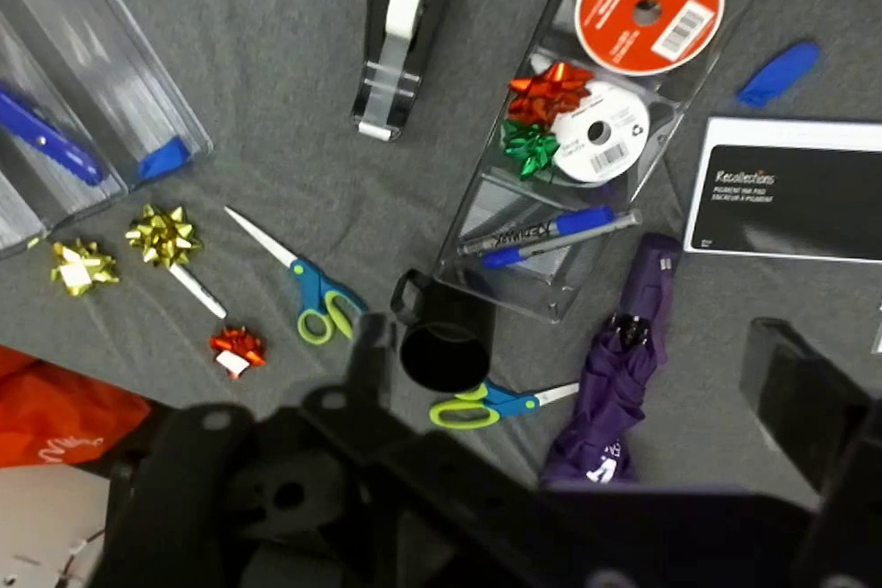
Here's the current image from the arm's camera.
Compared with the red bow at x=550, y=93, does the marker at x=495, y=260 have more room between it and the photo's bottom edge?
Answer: no
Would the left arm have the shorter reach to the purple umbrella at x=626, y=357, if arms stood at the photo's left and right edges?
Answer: no
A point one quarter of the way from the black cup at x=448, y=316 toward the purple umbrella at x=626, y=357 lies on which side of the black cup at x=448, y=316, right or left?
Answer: right
